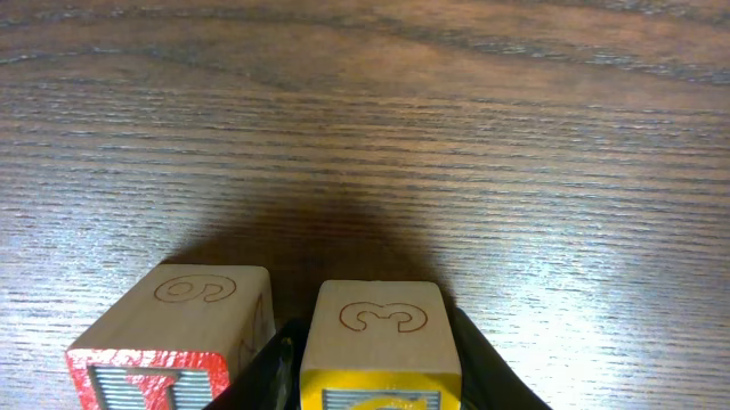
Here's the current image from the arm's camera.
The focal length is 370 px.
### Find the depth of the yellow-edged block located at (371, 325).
The yellow-edged block located at (371, 325) appears at a camera distance of 7.9 cm.

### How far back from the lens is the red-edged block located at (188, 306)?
From the lens, the red-edged block located at (188, 306) is about 7.8 cm away.

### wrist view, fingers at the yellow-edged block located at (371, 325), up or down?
To point straight at the yellow-edged block located at (371, 325), the robot's hand shifts in its camera picture up.

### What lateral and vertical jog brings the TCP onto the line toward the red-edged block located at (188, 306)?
Getting the TCP in line with the red-edged block located at (188, 306) takes 3.6 cm left and 1.9 cm up.

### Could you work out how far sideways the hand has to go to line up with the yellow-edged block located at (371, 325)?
Relative to the jaws, the side-to-side position of the yellow-edged block located at (371, 325) is 0.2 cm right.

